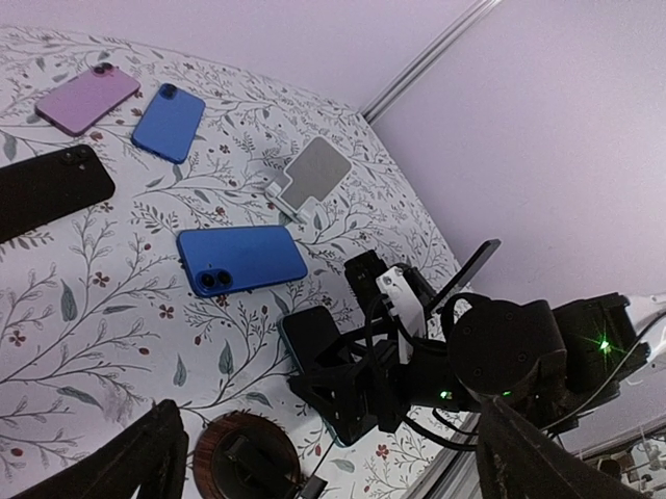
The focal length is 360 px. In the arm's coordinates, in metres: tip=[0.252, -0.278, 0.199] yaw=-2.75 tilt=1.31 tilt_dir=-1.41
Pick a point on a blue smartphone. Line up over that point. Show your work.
Blue smartphone: at (227, 260)
Where the gripper would land: (157, 462)
Error right in the picture: about 0.018 m
Error up in the picture: about 0.198 m
Picture right, in the arm's axes = (cos(yaw), sin(yaw)) = (cos(-2.75), sin(-2.75)) = (-0.924, -0.382)
Picture up, in the arm's axes = (-sin(yaw), cos(yaw)) = (0.382, -0.924)
Move = error right * picture right + error up * picture up = 0.018 * (-0.924, -0.382) + 0.198 * (0.382, -0.924) = (0.059, -0.190) m
New position = tip + move = (0.252, -0.278) + (0.059, -0.190) = (0.311, -0.468) m
Distance to move = sqrt(0.059^2 + (-0.190)^2) = 0.199 m
Lined up before moving (within 0.02 m)? 0.199 >= 0.02, so no
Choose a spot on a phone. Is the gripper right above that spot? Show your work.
Phone: at (75, 106)
Where the gripper would land: (157, 462)
Error right in the picture: about -0.213 m
Error up in the picture: about 0.291 m
Picture right, in the arm's axes = (cos(yaw), sin(yaw)) = (cos(-2.75), sin(-2.75)) = (-0.924, -0.382)
Picture up, in the arm's axes = (-sin(yaw), cos(yaw)) = (0.382, -0.924)
Move = error right * picture right + error up * picture up = -0.213 * (-0.924, -0.382) + 0.291 * (0.382, -0.924) = (0.308, -0.188) m
New position = tip + move = (0.252, -0.278) + (0.308, -0.188) = (0.560, -0.466) m
Distance to move = sqrt(0.308^2 + (-0.188)^2) = 0.361 m
Lined up (within 0.02 m)? 0.361 >= 0.02, so no
